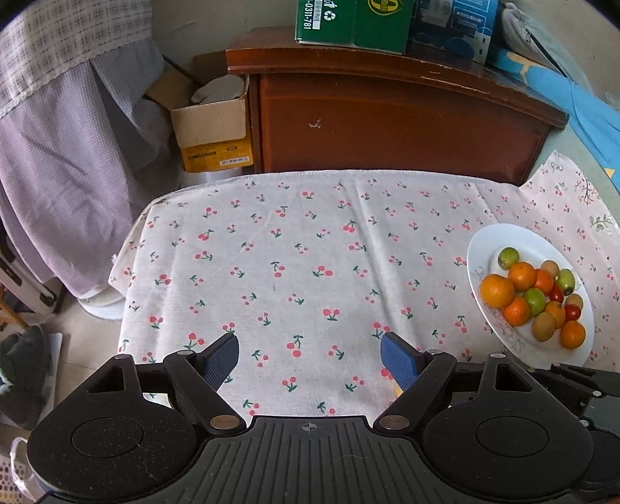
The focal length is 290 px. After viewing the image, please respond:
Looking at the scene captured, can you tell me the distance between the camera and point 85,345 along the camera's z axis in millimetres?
519

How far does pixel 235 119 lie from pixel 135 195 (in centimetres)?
20.5

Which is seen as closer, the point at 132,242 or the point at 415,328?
the point at 415,328

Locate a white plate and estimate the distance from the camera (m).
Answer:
[479,247], 0.285 m

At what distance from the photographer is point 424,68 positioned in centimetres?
24.1

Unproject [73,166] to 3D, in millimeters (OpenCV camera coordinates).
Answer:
(-363, -156, 310)

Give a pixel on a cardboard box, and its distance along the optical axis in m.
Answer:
(214, 131), 0.416 m

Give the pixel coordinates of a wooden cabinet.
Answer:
(388, 117)

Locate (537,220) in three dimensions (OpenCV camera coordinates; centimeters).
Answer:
(35.5, -7.5, 34.8)

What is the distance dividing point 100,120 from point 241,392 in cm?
39.9

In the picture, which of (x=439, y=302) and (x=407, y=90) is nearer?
(x=439, y=302)

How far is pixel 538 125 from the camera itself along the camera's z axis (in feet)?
0.99

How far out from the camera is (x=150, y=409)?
0.06m

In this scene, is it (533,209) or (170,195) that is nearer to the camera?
(170,195)

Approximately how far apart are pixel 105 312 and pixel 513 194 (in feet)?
2.79

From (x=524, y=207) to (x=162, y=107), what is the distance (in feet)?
2.00

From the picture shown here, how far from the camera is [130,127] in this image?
337 millimetres

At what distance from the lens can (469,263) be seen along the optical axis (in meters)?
0.27

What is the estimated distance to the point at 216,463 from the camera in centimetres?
4.7

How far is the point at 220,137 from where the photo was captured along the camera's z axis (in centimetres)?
42.7
